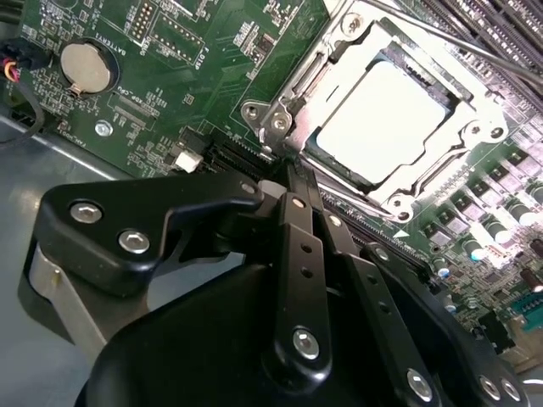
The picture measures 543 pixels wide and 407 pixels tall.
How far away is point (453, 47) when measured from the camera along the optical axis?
0.429 ft

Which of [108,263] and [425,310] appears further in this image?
[425,310]

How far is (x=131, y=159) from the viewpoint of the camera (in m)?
0.166

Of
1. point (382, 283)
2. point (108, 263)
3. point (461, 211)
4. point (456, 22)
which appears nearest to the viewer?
point (108, 263)

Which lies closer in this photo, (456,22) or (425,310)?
(425,310)

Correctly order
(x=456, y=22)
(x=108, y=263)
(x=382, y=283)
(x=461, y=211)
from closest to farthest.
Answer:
(x=108, y=263)
(x=382, y=283)
(x=456, y=22)
(x=461, y=211)

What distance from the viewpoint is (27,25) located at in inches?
5.33

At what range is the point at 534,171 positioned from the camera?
0.151 m

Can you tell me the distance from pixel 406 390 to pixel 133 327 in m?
0.053

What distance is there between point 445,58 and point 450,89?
0.012 metres

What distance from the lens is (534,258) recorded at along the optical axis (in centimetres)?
18.8

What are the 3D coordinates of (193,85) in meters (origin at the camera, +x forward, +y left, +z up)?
(0.145, 0.033, 0.050)

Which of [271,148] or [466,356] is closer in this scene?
[466,356]

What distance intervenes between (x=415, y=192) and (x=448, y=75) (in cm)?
5.5

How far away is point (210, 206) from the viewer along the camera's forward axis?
99 millimetres

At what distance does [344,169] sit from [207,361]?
11.7cm

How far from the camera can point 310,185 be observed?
0.465 ft

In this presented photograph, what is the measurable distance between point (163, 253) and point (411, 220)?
0.141m

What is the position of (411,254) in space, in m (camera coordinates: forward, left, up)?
(0.189, -0.080, -0.030)

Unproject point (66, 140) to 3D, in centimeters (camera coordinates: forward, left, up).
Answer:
(16.1, 9.9, 2.9)

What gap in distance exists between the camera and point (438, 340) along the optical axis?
93mm

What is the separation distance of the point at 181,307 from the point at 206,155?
0.297 feet

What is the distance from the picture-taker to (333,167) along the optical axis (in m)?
0.161
